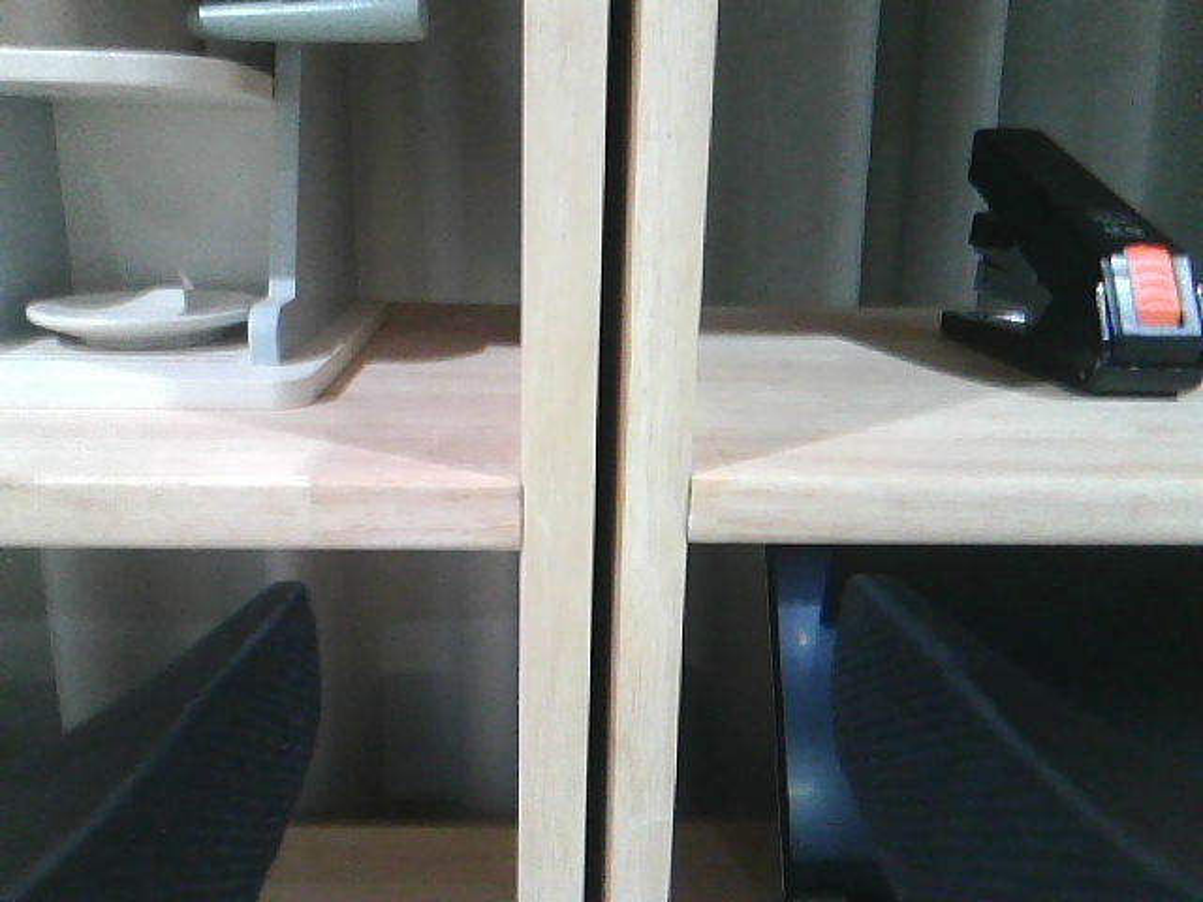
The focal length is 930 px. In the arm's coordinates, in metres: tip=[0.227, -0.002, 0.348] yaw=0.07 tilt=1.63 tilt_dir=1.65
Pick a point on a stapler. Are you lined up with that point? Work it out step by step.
Stapler: at (1081, 264)
Where the gripper would land if lowered straight down: (578, 765)
Gap right in the picture ≈ 0.190 m
Gap up in the picture ≈ 0.243 m
Picture right, in the arm's axes = (cos(yaw), sin(yaw)) = (cos(0.07), sin(0.07)) = (0.998, 0.070)
Picture up, in the arm's axes = (-sin(yaw), cos(yaw)) = (-0.070, 0.998)
Move = gap right × picture right + gap up × picture up = 0.190 × (0.998, 0.070) + 0.243 × (-0.070, 0.998) = (0.173, 0.256) m
Target = tip + move = (0.227, -0.002) + (0.173, 0.256) = (0.400, 0.254) m
Distance to move = √(0.173² + 0.256²) = 0.309 m
Lined up (within 0.02 m)? 0.309 ≥ 0.02, so no
